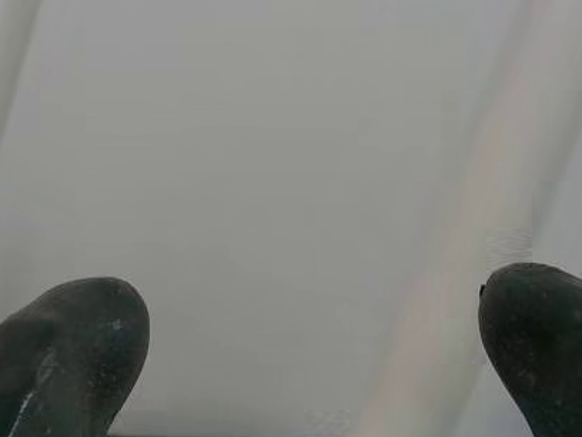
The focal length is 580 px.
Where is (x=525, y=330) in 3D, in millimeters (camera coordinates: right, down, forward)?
(35, 17, 88)

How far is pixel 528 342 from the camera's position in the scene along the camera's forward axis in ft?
0.286

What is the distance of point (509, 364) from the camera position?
0.093 metres

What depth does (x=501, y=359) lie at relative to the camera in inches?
3.77

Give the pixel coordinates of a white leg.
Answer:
(471, 263)

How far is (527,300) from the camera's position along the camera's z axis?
90 millimetres

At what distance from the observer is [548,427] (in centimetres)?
8.1

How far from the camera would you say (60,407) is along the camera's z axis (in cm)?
6.5

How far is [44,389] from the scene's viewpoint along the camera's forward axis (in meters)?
0.062

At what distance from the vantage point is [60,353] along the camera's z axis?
0.068 metres

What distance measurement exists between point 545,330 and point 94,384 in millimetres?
63

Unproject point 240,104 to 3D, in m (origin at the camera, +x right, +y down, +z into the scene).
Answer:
(-0.043, -0.095, 0.492)
